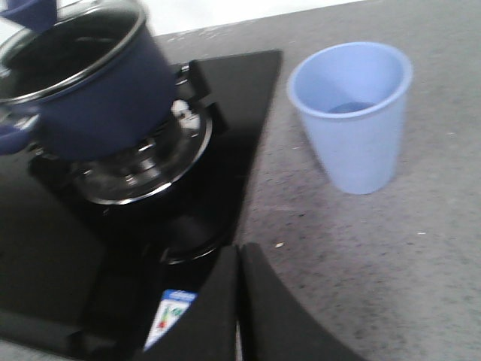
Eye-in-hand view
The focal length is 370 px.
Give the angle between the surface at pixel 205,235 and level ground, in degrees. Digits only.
6
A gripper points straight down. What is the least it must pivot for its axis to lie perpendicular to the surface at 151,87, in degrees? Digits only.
88
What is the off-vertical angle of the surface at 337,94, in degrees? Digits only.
15
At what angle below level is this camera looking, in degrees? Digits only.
48
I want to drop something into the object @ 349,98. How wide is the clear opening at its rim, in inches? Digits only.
3.2
